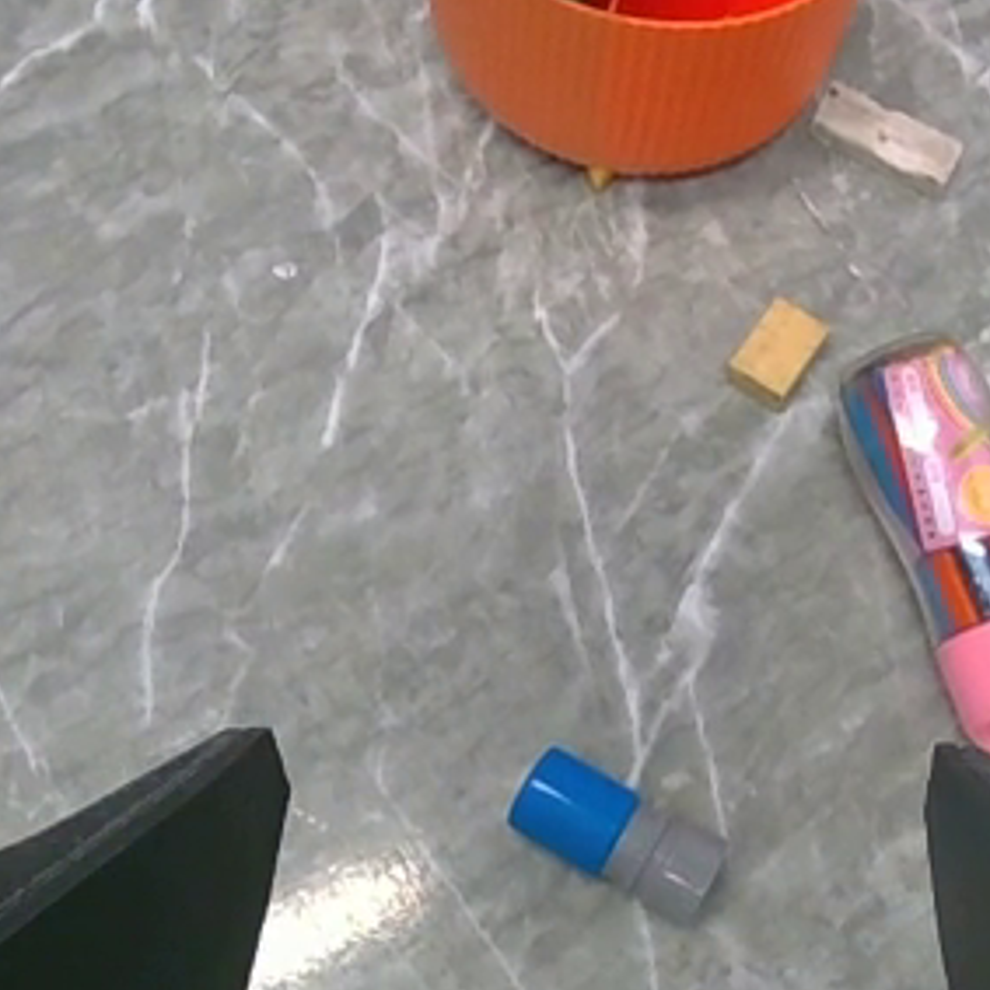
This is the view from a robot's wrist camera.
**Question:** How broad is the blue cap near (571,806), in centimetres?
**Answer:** 3.0 cm

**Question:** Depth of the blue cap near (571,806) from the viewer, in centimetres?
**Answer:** 39.0 cm

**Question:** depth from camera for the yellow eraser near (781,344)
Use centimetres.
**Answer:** 46.2 cm

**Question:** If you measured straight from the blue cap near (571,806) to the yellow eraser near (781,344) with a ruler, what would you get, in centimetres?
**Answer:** 17.5 cm

